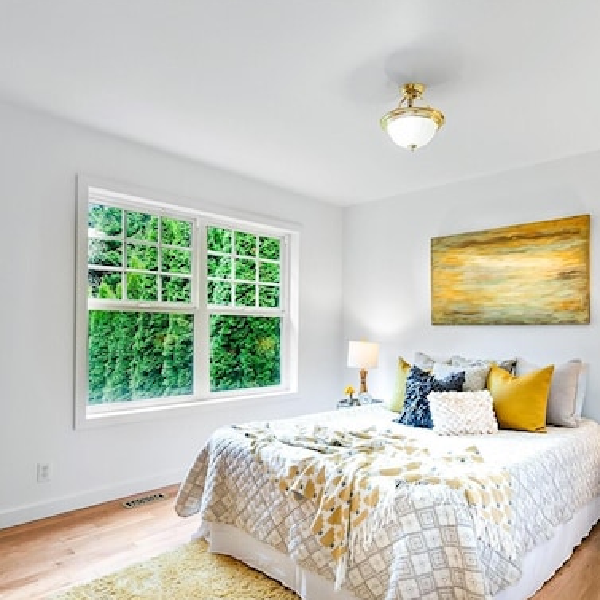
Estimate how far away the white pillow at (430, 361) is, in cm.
370.6
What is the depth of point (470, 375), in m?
3.115
